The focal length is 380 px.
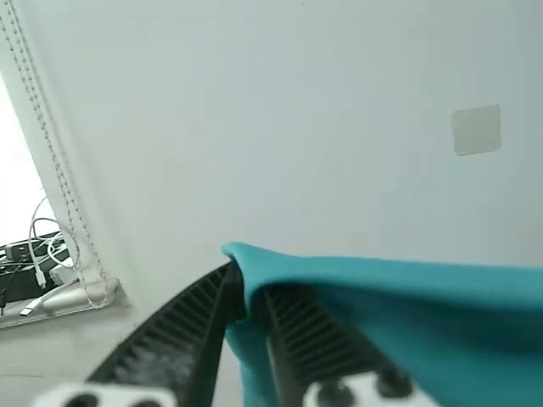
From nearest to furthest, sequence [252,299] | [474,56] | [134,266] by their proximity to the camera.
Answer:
1. [252,299]
2. [474,56]
3. [134,266]

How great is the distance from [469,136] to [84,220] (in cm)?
56.9

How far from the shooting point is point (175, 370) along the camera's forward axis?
0.083 meters

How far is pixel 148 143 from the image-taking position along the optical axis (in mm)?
551

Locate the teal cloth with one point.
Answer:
[408,315]

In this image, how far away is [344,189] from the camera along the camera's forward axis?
555mm

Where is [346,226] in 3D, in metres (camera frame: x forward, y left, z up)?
(0.566, -0.113, -0.033)

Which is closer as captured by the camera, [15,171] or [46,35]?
[46,35]

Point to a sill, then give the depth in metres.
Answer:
(71, 301), 0.609 metres

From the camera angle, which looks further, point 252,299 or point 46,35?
point 46,35

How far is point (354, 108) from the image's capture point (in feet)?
1.744

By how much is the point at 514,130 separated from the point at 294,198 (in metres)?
0.314

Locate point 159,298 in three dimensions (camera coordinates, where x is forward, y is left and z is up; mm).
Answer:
(605, 174, -148)

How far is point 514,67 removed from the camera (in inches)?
20.04

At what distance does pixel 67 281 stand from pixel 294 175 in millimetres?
420

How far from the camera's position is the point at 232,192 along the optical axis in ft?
1.846

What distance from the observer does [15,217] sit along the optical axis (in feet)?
2.161

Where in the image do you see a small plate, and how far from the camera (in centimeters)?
(475, 128), 52.7 centimeters

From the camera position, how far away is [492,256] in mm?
574

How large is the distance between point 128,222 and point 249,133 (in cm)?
22.6
